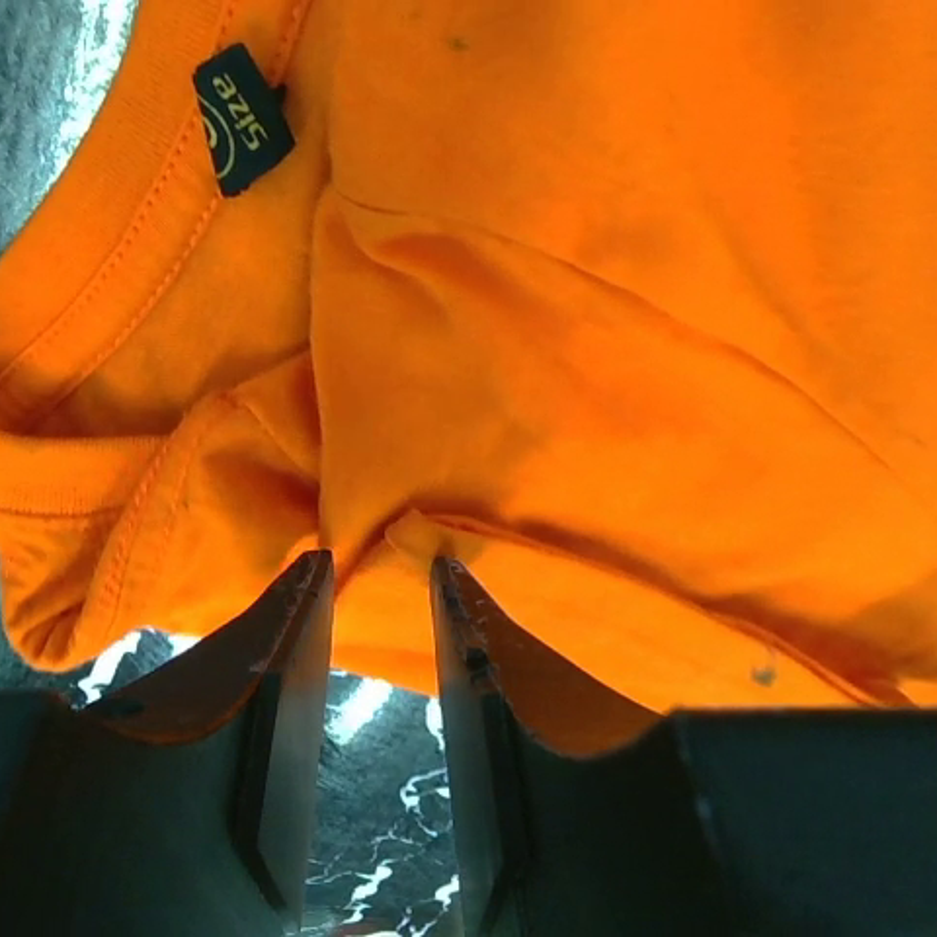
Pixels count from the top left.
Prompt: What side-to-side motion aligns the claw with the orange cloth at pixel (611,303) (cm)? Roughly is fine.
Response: About 4 cm to the right, I think.

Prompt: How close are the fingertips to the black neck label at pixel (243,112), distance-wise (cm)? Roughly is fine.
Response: About 8 cm straight-line.

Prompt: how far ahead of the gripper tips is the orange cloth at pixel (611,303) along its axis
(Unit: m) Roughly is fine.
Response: 0.02 m from the fingertips.

